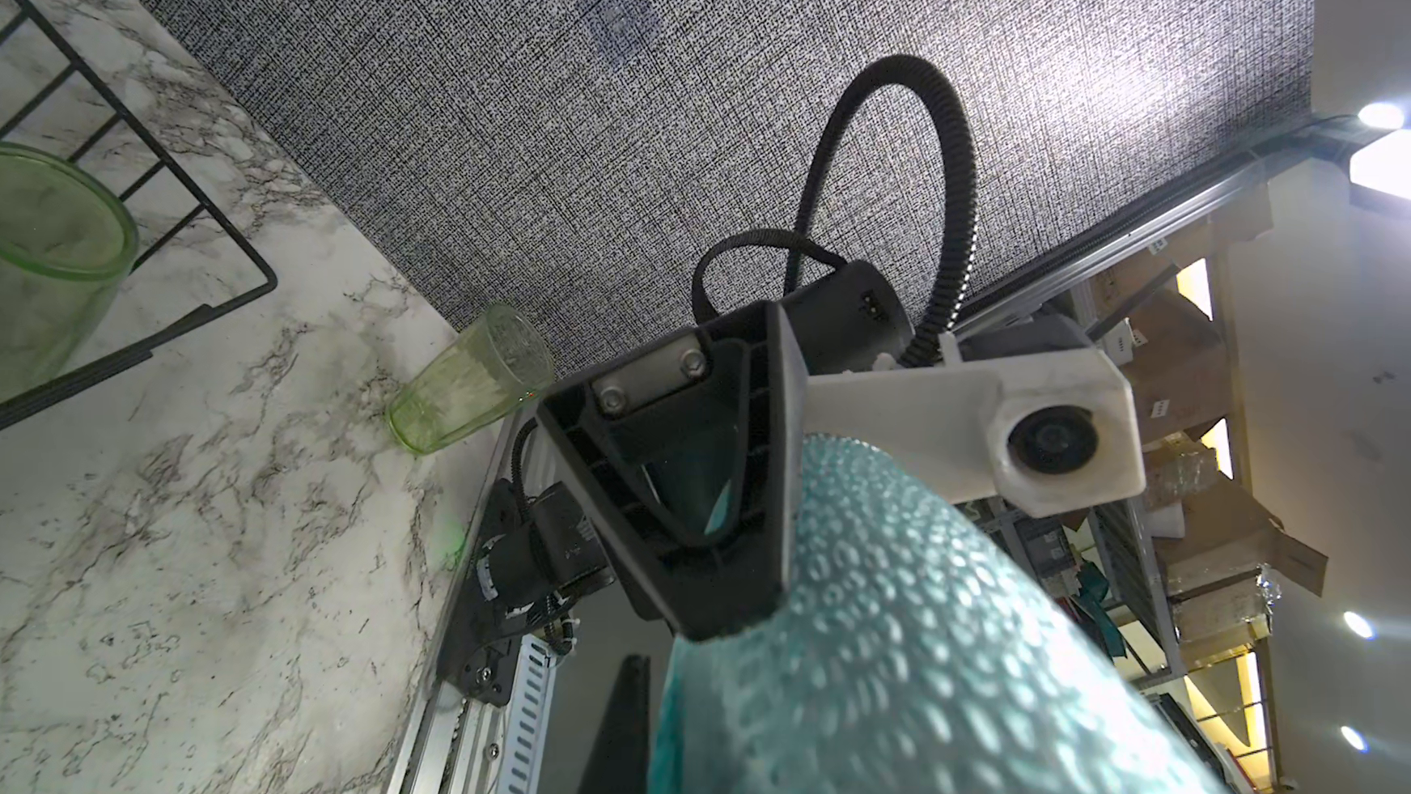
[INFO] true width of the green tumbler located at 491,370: 7 cm.
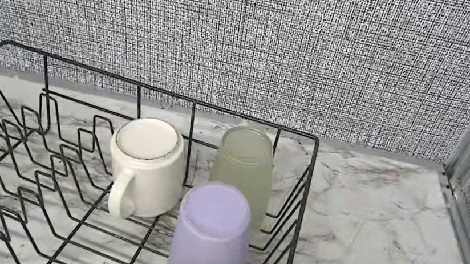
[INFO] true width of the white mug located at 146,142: 8 cm.
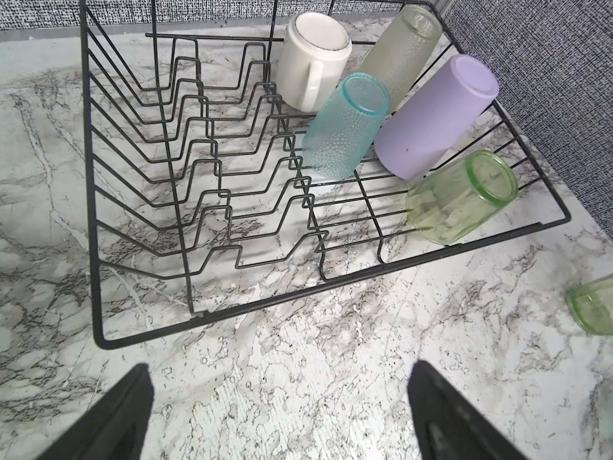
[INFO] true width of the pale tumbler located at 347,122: 6 cm.
